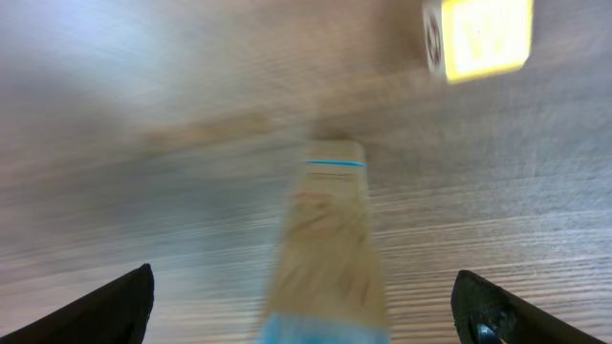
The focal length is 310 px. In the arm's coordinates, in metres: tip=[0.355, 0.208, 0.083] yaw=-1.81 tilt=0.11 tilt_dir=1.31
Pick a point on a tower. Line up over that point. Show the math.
Tower: at (325, 229)
Where the gripper would land: (321, 166)
Offset right in the image ≈ 0.006 m
Offset up in the image ≈ 0.015 m, ignoring height (the point only appears below the landing spot because of the viewpoint)
Image right, in the arm's axes = (cos(yaw), sin(yaw)) = (cos(-1.81), sin(-1.81)) = (-0.237, -0.972)
Image up, in the arm's axes = (-sin(yaw), cos(yaw)) = (0.972, -0.237)
Move = offset right × image right + offset up × image up = 0.006 × (-0.237, -0.972) + 0.015 × (0.972, -0.237) = (0.013, -0.009) m
Goal = tip + move = (0.355, 0.208) + (0.013, -0.009) = (0.368, 0.199) m
Length of the move = √(0.013² + (-0.009)²) = 0.016 m
Lined up to begin with (within 0.02 m)? 0.016 < 0.02, so yes
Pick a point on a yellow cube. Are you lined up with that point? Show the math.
Yellow cube: at (478, 35)
Where the gripper would land: (321, 166)
Offset right in the image ≈ 0.058 m
Offset up in the image ≈ 0.070 m
Image right, in the arm's axes = (cos(yaw), sin(yaw)) = (cos(-1.81), sin(-1.81)) = (-0.237, -0.972)
Image up, in the arm's axes = (-sin(yaw), cos(yaw)) = (0.972, -0.237)
Move = offset right × image right + offset up × image up = 0.058 × (-0.237, -0.972) + 0.070 × (0.972, -0.237) = (0.054, -0.073) m
Goal = tip + move = (0.355, 0.208) + (0.054, -0.073) = (0.409, 0.135) m
Length of the move = √(0.054² + (-0.073)²) = 0.091 m
Lined up (within 0.02 m)? 0.091 ≥ 0.02, so no
